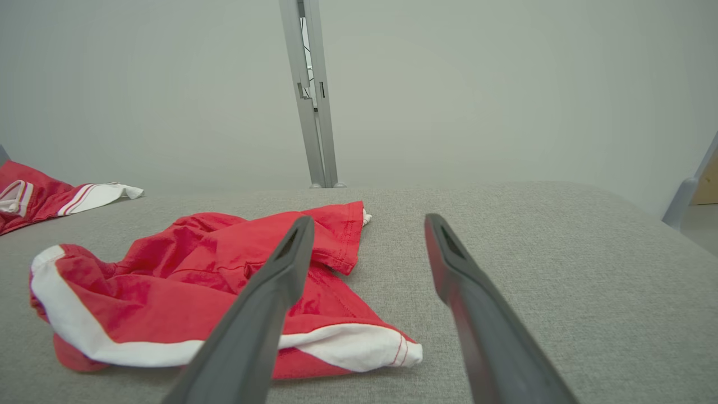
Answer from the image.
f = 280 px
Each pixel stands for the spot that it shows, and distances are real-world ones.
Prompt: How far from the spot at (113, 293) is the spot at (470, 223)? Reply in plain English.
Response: I get 0.358 metres.

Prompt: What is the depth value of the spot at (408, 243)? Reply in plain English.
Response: Estimated at 0.306 metres.

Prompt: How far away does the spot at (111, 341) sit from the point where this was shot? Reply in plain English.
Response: It's roughly 0.177 metres from the lens.

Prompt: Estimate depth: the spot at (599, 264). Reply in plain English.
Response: 0.267 metres.

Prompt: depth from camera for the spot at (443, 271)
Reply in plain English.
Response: 0.083 metres from the camera.

